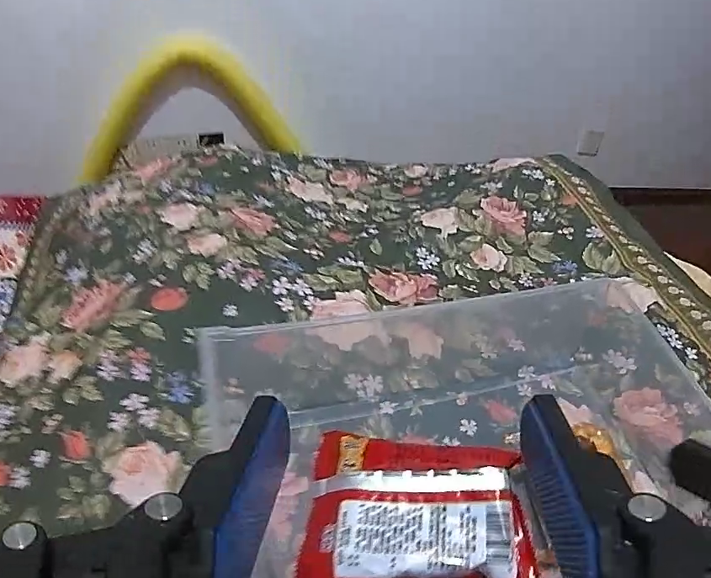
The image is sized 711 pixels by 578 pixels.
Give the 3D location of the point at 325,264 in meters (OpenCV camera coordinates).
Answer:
(-0.026, -0.021, 0.451)

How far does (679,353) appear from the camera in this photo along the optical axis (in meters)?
0.364

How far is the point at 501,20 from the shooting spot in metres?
1.261

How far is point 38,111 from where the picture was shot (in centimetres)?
112.5

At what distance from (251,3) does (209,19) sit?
0.110 metres

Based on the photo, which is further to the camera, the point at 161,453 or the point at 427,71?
the point at 427,71

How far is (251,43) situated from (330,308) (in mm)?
1044

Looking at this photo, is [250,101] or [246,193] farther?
[250,101]

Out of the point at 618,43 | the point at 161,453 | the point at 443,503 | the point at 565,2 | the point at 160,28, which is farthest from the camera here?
the point at 618,43

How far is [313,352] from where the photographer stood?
27.0cm

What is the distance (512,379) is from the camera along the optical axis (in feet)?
1.107

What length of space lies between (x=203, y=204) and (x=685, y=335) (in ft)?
1.528

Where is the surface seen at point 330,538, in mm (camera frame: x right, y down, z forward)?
(-14, 121, 232)

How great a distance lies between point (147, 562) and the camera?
69 mm

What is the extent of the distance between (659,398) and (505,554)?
14.2 cm

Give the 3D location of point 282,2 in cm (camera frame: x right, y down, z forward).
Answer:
(-19.5, -70.0, 112.5)

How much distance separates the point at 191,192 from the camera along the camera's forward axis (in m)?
0.520

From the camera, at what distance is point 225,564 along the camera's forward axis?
0.254 ft

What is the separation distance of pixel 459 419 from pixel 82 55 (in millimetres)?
1264

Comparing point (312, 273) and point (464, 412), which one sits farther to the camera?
point (312, 273)

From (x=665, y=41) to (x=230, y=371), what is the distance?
1.796m

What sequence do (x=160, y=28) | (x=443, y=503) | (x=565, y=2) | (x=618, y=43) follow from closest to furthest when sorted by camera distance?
(x=443, y=503) → (x=160, y=28) → (x=565, y=2) → (x=618, y=43)

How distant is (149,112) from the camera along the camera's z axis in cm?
121.8
